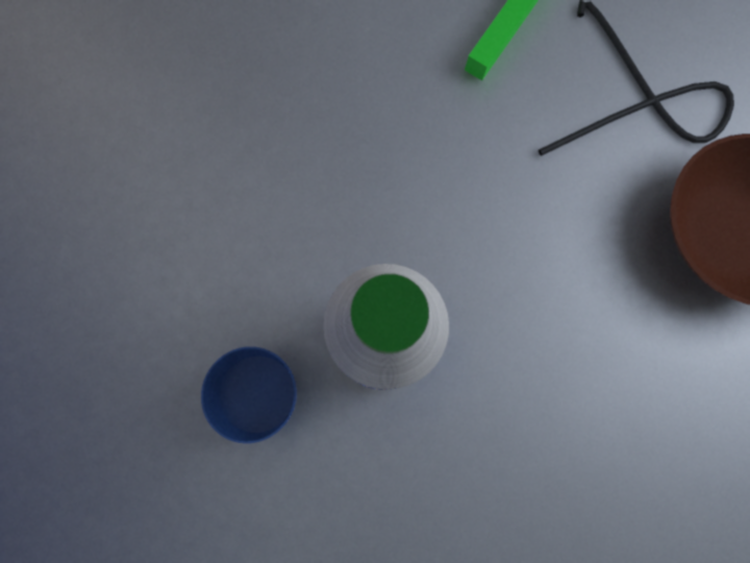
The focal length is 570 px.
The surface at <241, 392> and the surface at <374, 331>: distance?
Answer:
Around 6in.
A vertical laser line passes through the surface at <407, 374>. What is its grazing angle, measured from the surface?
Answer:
Around 28°.
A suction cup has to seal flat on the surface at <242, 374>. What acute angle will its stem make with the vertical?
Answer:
Around 0°.
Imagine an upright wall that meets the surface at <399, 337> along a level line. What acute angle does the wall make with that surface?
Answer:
Around 90°.
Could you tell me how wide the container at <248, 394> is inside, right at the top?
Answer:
Around 2in.
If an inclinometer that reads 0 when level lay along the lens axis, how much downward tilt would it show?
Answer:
Around 79°.
